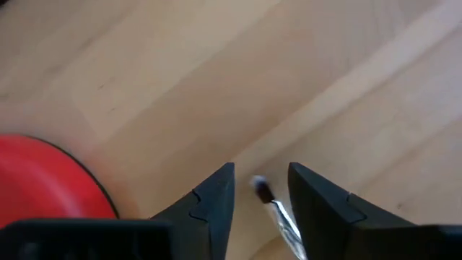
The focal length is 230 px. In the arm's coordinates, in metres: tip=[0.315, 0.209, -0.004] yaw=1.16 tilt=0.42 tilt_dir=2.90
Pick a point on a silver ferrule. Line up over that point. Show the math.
Silver ferrule: at (273, 209)
Where the gripper would land: (254, 172)
Error right in the picture ~ 0.009 m
Error up in the picture ~ -0.017 m
Picture right, in the arm's axes = (cos(yaw), sin(yaw)) = (cos(1.16), sin(1.16)) = (0.399, 0.917)
Picture up, in the arm's axes = (-sin(yaw), cos(yaw)) = (-0.917, 0.399)
Move = error right * picture right + error up * picture up = 0.009 * (0.399, 0.917) + (-0.017) * (-0.917, 0.399) = (0.019, 0.001) m
New position = tip + move = (0.315, 0.209) + (0.019, 0.001) = (0.334, 0.210) m
Distance to move = sqrt(0.019**2 + 0.001**2) = 0.019 m
Lined up already (within 0.02 m)? 0.019 < 0.02, so yes
